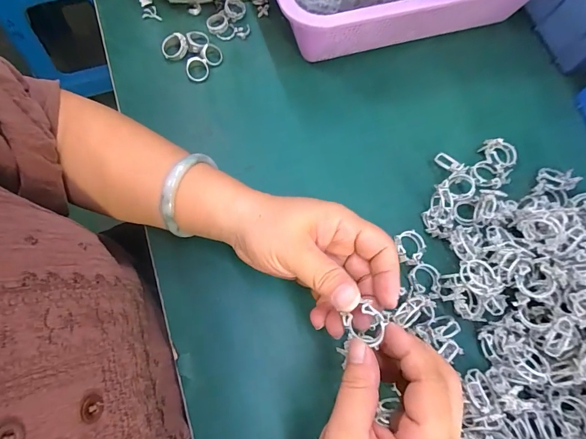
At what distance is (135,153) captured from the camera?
10.48 inches

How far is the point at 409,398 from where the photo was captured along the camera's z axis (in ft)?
0.62

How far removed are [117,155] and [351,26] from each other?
22.5 cm

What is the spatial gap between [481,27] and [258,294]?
391mm

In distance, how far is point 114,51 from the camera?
0.36m

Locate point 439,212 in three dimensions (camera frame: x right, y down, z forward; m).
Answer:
(0.130, -0.006, 0.330)

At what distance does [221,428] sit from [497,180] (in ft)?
1.06

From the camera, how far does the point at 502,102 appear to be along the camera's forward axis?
40.1 cm

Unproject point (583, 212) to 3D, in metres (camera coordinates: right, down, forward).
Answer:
(0.242, -0.006, 0.320)

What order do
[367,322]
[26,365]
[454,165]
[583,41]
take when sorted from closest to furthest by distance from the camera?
[26,365] → [367,322] → [454,165] → [583,41]

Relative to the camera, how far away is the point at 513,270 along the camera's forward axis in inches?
11.48

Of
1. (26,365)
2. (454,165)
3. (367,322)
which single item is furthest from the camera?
(454,165)

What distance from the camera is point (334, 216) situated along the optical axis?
237 millimetres

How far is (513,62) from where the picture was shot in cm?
41.6

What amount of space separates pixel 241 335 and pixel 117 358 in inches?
4.25

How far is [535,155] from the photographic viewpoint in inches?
14.87

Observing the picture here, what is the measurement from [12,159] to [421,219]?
32.8 centimetres

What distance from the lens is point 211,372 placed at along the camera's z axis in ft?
0.91

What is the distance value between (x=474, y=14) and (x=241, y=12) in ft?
0.81

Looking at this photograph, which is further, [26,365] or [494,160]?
[494,160]

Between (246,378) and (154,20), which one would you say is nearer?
(246,378)

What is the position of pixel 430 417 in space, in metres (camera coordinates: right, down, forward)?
(0.067, 0.098, 0.181)

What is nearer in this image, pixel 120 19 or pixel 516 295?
pixel 516 295
